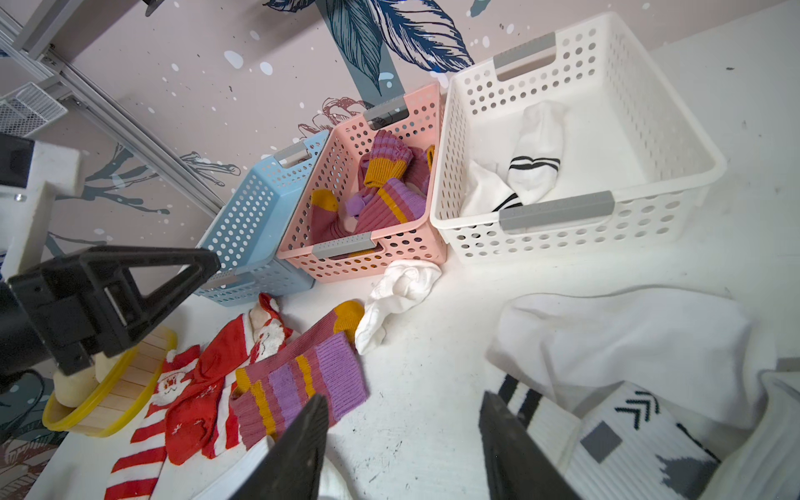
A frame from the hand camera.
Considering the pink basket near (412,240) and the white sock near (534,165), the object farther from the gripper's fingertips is the white sock.
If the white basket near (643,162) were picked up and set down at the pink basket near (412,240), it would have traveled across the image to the left.
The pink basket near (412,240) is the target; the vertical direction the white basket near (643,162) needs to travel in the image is down.
